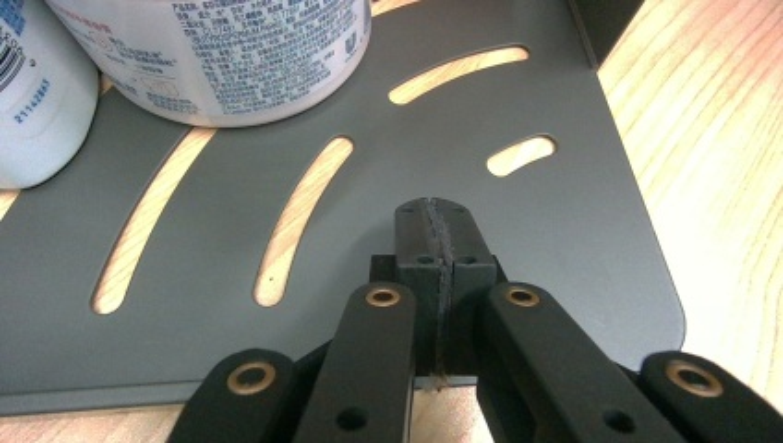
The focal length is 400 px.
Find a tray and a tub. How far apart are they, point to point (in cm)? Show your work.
Tray: at (575, 229), depth ~ 11.6 cm
Tub: at (211, 56), depth ~ 9.7 cm
Offset across the image ~ 10.7 cm
Depth offset = 11.6 - 9.7 = 1.9 cm
Total distance = sqrt(offset across the image**2 + depth offset**2) = sqrt(10.7**2 + 1.9**2) = 10.9 cm
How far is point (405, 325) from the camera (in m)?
0.062
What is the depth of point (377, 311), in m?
0.066
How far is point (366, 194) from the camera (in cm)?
11.8
